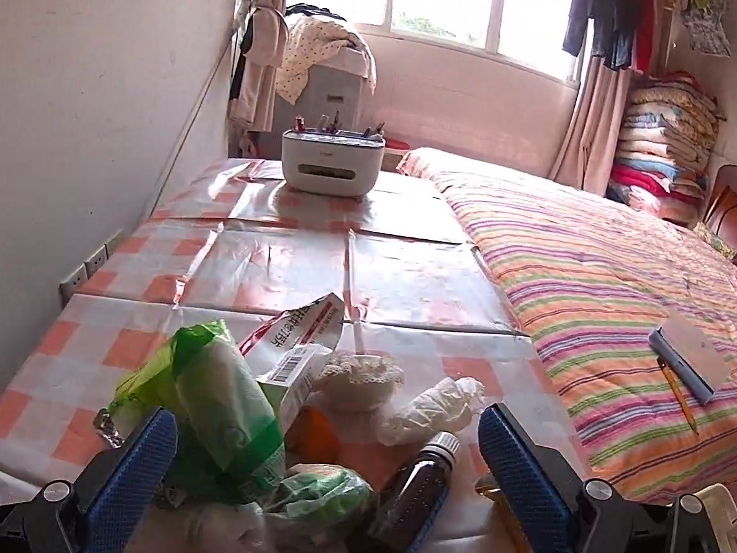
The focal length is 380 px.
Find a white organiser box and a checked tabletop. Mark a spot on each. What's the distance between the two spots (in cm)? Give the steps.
White organiser box: at (334, 157), depth ≈ 69.8 cm
Checked tabletop: at (387, 272), depth ≈ 52.2 cm
Difference across the image ≈ 24.9 cm
Depth difference = 69.8 - 52.2 = 17.6 cm
Straight-line distance = √(difference across the image² + depth difference²) = √(24.9² + 17.6²) = 30.5 cm
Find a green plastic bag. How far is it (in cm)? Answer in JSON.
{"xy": [225, 415], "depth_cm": 18.4}
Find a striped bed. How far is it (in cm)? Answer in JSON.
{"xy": [634, 284], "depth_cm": 59.6}
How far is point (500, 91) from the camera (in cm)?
221.2
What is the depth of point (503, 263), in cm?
63.5
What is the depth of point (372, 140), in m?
0.74
